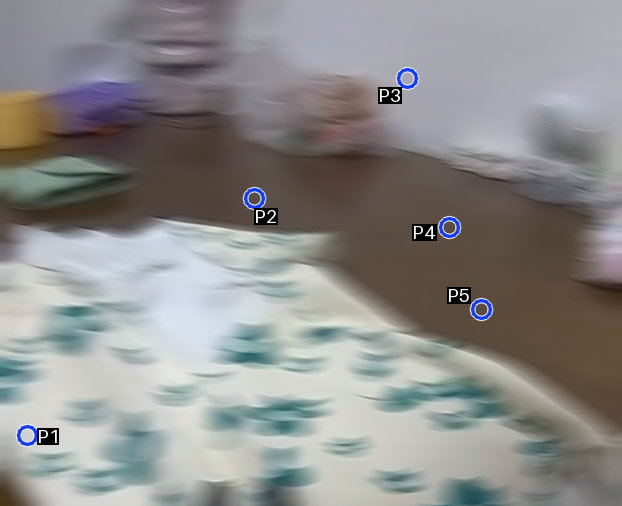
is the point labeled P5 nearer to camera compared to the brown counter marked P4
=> Yes
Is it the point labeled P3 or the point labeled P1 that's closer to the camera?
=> The point labeled P1 is closest.
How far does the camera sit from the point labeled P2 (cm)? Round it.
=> I'd estimate 59 cm.
